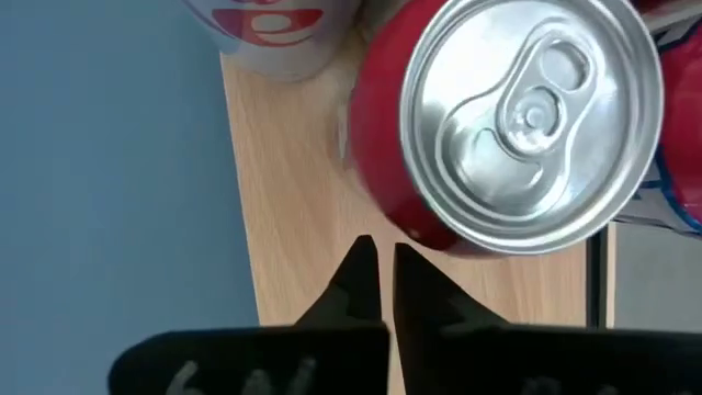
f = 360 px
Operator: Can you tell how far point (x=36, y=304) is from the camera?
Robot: About 21.2 centimeters.
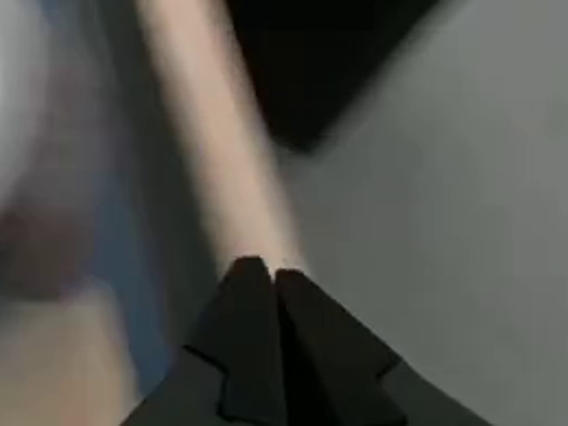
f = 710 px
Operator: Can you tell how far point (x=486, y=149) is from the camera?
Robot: About 114.9 centimeters.
